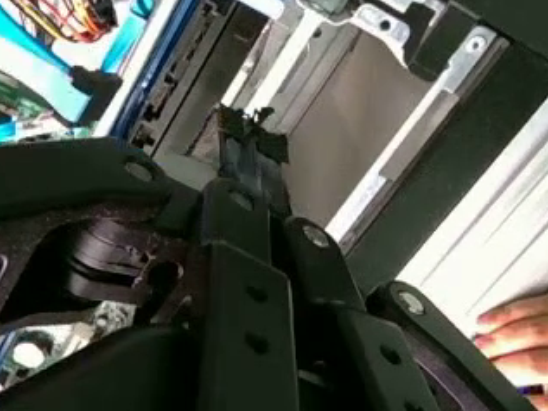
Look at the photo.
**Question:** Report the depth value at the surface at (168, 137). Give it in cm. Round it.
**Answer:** 21 centimeters.

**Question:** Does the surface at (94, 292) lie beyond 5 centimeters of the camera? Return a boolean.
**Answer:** True

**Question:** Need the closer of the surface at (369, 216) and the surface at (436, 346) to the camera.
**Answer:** The surface at (436, 346).

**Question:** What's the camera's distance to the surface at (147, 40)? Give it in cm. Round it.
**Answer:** 20 centimeters.

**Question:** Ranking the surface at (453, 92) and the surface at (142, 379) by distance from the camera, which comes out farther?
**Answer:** The surface at (453, 92).

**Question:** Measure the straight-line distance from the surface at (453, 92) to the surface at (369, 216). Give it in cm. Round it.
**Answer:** 4 centimeters.

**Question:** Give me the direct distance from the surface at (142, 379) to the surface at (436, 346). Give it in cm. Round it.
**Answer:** 6 centimeters.

